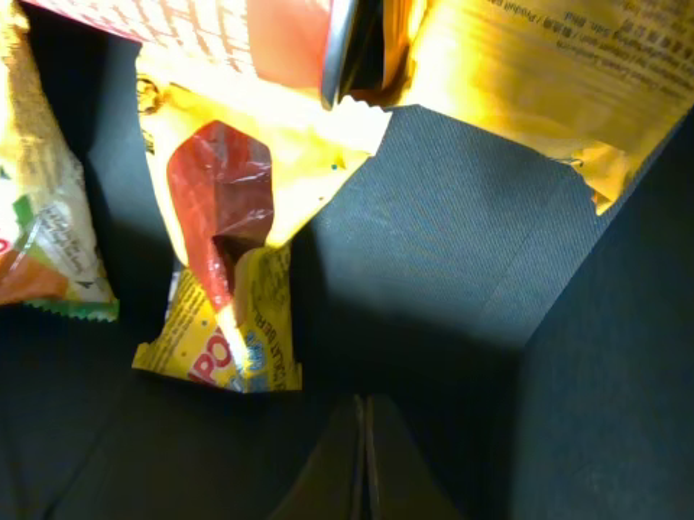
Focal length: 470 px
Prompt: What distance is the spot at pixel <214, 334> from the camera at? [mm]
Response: 144

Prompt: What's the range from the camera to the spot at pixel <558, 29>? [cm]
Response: 8.1

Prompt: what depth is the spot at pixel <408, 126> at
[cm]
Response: 12.3

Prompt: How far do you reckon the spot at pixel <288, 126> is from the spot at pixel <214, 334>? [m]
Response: 0.072

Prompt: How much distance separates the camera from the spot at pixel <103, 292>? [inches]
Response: 6.2

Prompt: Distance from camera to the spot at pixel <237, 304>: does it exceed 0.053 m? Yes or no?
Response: yes

